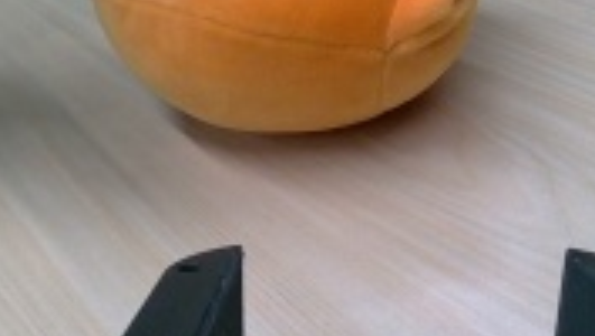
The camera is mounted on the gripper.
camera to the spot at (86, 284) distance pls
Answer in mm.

257 mm

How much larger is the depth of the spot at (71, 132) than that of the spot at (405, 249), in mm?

103 mm

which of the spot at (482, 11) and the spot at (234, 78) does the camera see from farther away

the spot at (482, 11)

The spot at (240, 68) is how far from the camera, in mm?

246 mm

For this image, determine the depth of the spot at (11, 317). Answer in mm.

252 mm

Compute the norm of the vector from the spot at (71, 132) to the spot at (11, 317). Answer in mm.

110 mm

